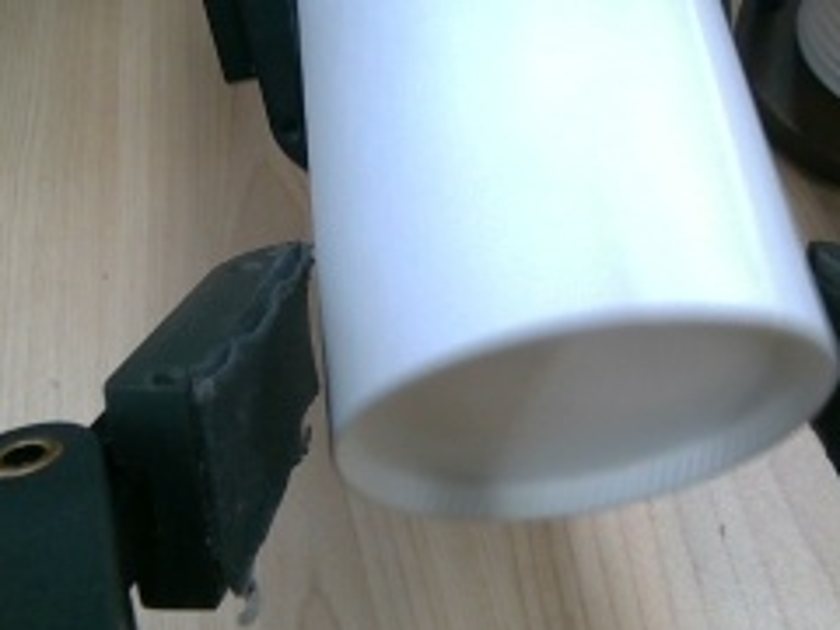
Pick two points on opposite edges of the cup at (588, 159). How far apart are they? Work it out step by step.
Real size ≈ 5.6 cm
Edges: (314, 186), (763, 142)
Apparent size = √((763 − 314)² + (186 − 142)²) = 451 px
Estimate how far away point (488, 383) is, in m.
0.086
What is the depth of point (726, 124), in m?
0.078
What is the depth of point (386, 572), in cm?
17.5
